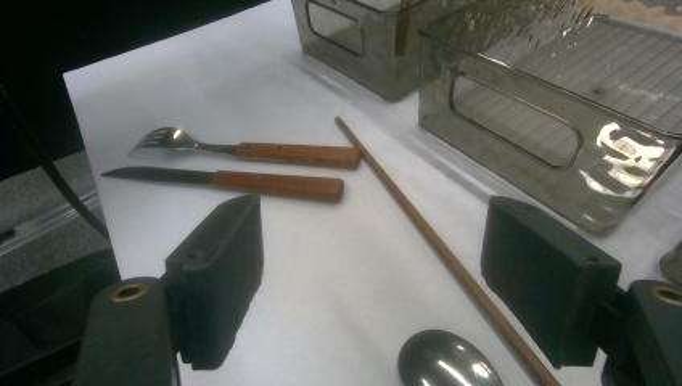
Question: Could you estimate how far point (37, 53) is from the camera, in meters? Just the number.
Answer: 1.010

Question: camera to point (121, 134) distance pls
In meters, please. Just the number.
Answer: 0.321

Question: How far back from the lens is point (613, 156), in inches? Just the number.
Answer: 6.5

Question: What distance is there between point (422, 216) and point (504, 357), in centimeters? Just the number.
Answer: 9.0

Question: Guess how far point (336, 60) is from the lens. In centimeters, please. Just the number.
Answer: 33.4

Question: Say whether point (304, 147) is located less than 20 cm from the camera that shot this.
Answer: no

